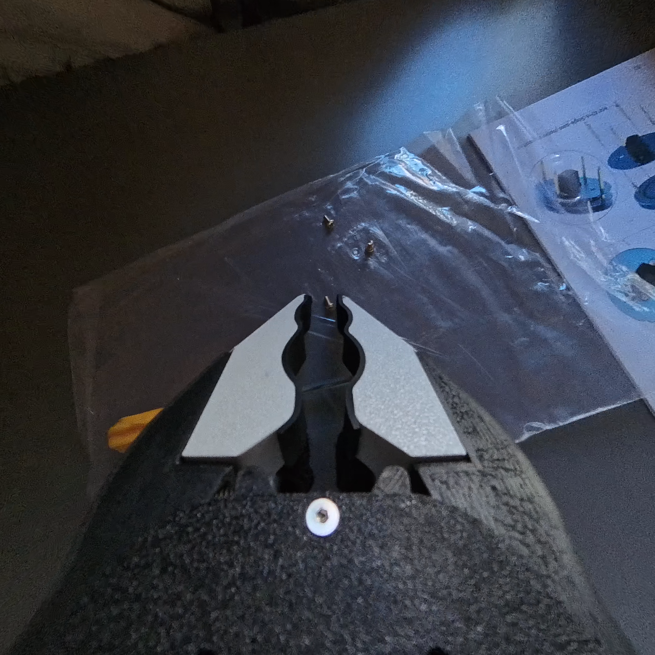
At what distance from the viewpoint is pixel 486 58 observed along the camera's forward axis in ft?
0.569

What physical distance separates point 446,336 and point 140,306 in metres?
0.177

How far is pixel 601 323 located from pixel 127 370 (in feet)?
0.841

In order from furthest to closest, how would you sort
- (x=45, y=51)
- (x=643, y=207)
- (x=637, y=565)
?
(x=45, y=51), (x=643, y=207), (x=637, y=565)

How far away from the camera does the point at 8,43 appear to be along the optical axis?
0.606ft

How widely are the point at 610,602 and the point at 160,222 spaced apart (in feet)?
0.982

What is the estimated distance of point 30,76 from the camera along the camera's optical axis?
0.661ft

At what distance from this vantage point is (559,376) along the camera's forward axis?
138 mm

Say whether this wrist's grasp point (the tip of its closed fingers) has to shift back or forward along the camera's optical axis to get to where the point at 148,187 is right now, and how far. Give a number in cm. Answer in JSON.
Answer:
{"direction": "forward", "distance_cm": 2.5}

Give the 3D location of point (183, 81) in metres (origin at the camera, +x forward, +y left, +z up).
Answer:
(0.190, 0.099, 0.170)

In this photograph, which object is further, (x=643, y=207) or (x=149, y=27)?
(x=149, y=27)

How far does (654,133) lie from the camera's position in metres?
0.155

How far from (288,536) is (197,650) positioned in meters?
0.017

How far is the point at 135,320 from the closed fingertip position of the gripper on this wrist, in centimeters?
11.4

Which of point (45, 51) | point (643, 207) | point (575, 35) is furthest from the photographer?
point (45, 51)

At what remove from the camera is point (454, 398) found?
0.077 metres

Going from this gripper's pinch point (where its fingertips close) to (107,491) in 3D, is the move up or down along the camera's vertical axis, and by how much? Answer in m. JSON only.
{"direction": "down", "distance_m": 0.049}

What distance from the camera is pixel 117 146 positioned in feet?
0.607

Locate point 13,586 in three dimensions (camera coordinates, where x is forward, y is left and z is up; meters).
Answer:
(0.141, 0.161, -0.133)

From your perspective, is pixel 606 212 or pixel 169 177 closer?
pixel 606 212

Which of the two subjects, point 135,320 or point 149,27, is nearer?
point 135,320

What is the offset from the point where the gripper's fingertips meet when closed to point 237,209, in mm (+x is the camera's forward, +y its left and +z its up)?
(18, 55, 58)

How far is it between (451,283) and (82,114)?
0.896 feet

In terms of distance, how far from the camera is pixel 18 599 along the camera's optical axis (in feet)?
0.459

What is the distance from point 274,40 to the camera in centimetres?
19.0

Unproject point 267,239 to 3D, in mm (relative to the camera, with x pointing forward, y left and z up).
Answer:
(165, 36, 53)

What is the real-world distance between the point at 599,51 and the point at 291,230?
0.217 metres
